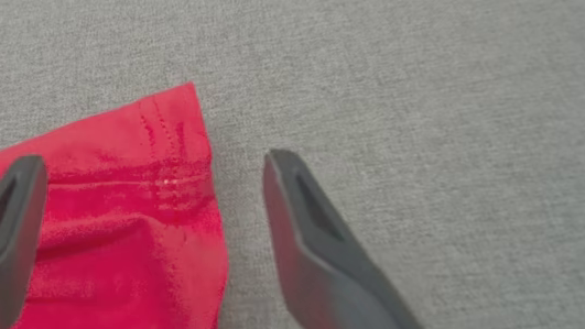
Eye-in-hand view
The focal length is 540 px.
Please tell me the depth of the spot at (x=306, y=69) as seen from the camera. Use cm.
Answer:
20.0 cm.
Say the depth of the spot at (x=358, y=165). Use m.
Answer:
0.182 m.
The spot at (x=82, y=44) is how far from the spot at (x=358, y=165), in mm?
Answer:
119 mm.
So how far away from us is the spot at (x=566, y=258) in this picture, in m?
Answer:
0.168 m.
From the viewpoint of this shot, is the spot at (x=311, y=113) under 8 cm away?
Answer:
No.
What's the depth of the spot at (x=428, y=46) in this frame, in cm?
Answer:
20.4 cm.
